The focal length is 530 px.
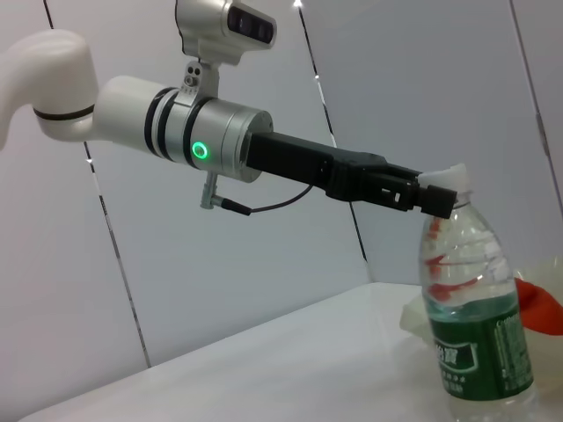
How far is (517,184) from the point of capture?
636 mm

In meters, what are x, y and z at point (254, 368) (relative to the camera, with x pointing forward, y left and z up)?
(0.641, 0.039, -0.188)

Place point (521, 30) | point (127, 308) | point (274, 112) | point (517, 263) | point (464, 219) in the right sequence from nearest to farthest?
1. point (464, 219)
2. point (521, 30)
3. point (517, 263)
4. point (127, 308)
5. point (274, 112)

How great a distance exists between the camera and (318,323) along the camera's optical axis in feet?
2.515

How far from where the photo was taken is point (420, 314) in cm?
50.2

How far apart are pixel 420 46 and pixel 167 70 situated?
38.2 cm

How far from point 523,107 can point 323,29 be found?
392 millimetres

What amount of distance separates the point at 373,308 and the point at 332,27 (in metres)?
0.448

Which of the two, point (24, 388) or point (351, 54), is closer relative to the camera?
point (24, 388)

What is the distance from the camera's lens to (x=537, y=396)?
0.405m

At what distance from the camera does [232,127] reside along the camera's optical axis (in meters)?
0.387

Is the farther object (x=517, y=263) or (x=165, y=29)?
(x=165, y=29)

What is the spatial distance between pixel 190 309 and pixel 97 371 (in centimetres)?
15.6

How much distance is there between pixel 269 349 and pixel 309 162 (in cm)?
39.4

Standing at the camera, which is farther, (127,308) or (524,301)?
(127,308)

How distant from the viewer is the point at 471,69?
647 mm

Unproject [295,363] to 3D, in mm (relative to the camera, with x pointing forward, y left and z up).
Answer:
(624, -9, -177)

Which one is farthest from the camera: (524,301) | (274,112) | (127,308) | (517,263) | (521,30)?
(274,112)

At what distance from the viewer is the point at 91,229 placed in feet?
2.560

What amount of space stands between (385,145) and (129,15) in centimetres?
43.7

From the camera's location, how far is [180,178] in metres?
0.831

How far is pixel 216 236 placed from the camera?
84.9cm

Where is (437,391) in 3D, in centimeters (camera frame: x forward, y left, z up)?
(45.6, -12.8, -15.3)
